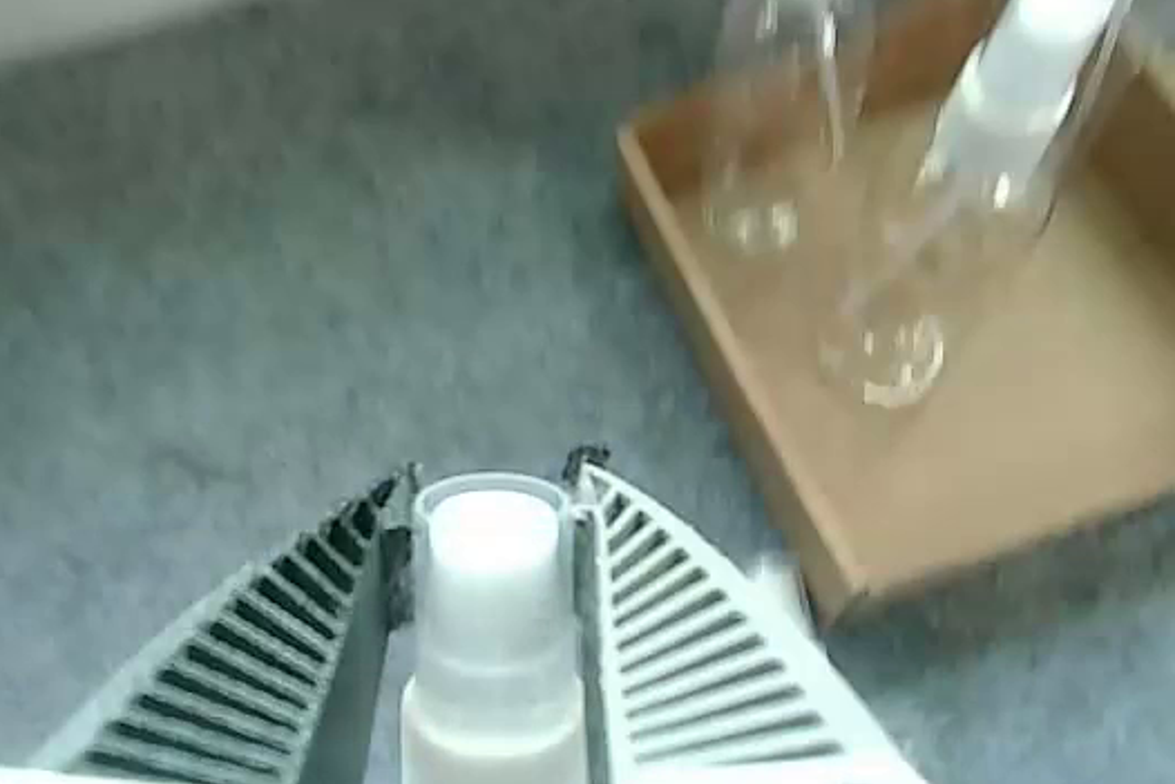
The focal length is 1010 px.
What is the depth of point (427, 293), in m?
0.350
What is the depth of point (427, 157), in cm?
37.0
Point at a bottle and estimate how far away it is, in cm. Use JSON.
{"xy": [796, 36], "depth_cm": 25.8}
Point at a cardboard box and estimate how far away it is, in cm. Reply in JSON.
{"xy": [1044, 434], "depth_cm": 30.0}
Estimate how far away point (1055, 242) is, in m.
0.321
